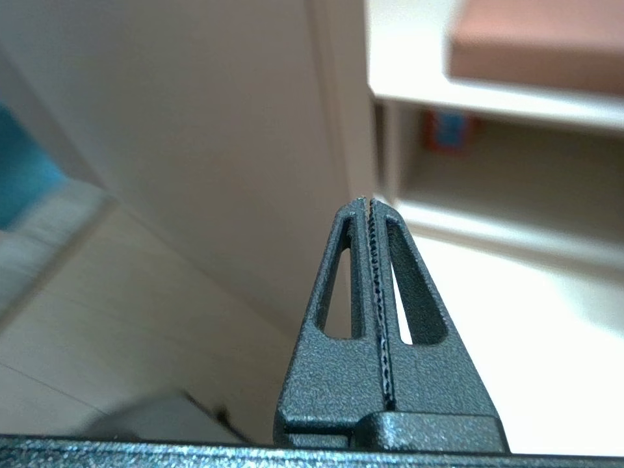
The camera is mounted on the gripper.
what depth is point (548, 47) at
Options: 0.645 metres | 0.067 metres | 0.143 metres | 0.304 metres

0.645 metres

How far into the scene is point (160, 334), counting from the camera?
Options: 0.350 metres | 1.018 metres | 0.713 metres | 0.499 metres

1.018 metres

Is point (569, 236) farther from the camera than the shoe shelf at (532, 110), or is it the other way around?
Options: point (569, 236) | the shoe shelf at (532, 110)

point (569, 236)

Which is closer to the camera if you compare point (403, 84) and point (306, 134)?
Options: point (306, 134) | point (403, 84)

point (306, 134)

Depth estimate for point (251, 200), please.
Options: 0.569 metres | 0.273 metres | 0.131 metres | 1.184 metres

0.569 metres

Can you tell how far point (4, 158) is from the camera?
Options: 1.538 metres | 0.782 metres

1.538 metres

